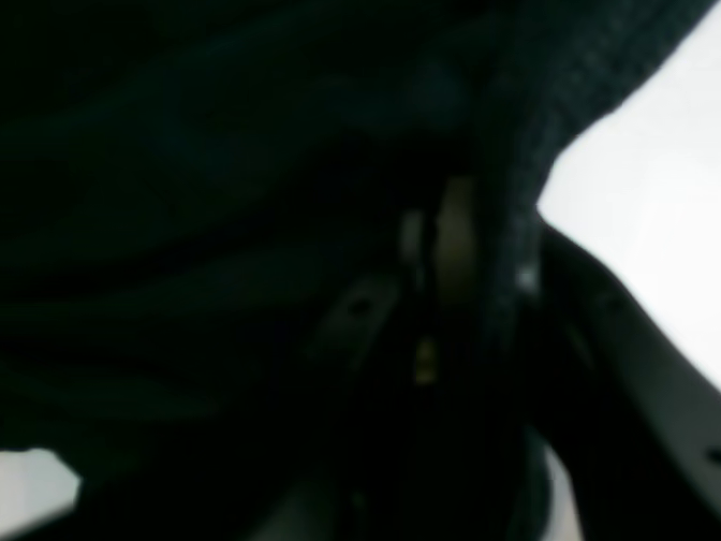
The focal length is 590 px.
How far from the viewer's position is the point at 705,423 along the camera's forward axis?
0.179ft

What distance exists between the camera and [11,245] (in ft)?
0.609

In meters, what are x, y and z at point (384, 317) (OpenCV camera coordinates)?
(0.004, 0.006, 0.082)

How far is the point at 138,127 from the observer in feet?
0.530

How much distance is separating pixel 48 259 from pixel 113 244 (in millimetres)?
22

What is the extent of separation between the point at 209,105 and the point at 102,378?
0.086 m

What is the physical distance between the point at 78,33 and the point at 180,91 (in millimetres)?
37

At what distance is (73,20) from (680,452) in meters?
0.178

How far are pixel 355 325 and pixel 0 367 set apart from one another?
15.8 centimetres

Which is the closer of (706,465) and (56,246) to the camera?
(706,465)

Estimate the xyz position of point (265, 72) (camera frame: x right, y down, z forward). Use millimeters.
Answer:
(-22, -48, 148)

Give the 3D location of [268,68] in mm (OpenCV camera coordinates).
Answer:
(-21, -49, 147)

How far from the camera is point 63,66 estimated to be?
0.574 feet

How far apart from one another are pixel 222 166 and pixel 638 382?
11.8 centimetres

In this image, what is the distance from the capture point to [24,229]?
0.184 meters

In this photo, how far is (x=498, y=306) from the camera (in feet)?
0.308

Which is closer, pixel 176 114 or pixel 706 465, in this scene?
pixel 706 465

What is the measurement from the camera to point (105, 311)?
0.589 feet

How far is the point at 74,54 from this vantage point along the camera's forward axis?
17.3 centimetres

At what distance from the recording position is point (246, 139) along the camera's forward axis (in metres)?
0.151
